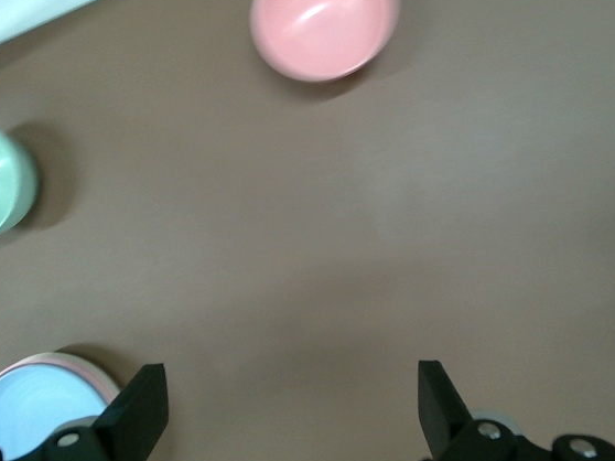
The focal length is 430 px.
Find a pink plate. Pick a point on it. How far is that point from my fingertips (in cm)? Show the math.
Where the fingertips would meet: at (293, 370), depth ≈ 16.4 cm
Pink plate: at (326, 2), depth ≈ 45.1 cm
Forward = object depth - fingertip depth = 45.1 - 16.4 = 28.7 cm
Right of the fingertips ≈ 1.7 cm
Down from the fingertips ≈ -28.5 cm
Total distance = √(forward² + right² + down²) = √(28.7² + 1.7² + (-28.5)²) = 40.5 cm
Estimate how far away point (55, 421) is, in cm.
47.9
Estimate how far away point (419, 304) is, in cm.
44.9
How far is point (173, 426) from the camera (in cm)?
48.7
